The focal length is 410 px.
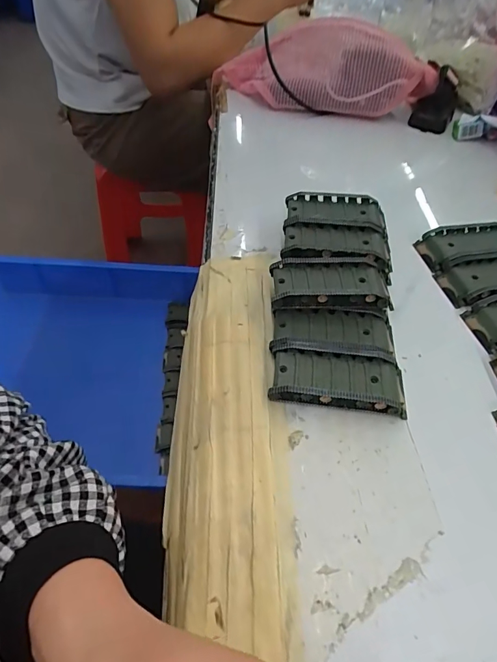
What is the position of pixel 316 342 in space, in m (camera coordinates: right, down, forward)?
(0.051, 0.009, 0.312)

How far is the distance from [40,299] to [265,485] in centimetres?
62.4

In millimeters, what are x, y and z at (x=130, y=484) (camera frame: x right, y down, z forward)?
(-137, 179, 481)

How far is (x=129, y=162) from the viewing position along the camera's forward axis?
98.9 centimetres

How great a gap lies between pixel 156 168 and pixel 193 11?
13.21 inches

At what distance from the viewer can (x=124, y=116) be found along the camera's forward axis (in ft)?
2.839

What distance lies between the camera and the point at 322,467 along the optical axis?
0.888ft

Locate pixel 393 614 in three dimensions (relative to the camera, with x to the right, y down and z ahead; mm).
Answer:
(78, 152, 221)

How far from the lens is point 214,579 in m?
0.223

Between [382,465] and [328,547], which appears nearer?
[328,547]

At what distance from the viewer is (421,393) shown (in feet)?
1.017

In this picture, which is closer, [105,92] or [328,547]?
[328,547]

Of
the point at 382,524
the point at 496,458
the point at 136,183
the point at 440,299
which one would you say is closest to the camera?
the point at 382,524

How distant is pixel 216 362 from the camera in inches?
12.22

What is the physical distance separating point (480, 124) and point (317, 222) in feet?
1.107

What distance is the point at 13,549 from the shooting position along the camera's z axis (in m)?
0.197

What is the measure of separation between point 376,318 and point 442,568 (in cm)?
17.6

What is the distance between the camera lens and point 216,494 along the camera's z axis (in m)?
0.250

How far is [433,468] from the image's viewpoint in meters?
0.273

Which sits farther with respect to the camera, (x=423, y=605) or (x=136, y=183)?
(x=136, y=183)

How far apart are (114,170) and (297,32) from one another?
1.950 feet

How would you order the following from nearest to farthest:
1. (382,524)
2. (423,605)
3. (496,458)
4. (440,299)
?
(423,605) → (382,524) → (496,458) → (440,299)

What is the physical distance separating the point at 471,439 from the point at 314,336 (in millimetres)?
130
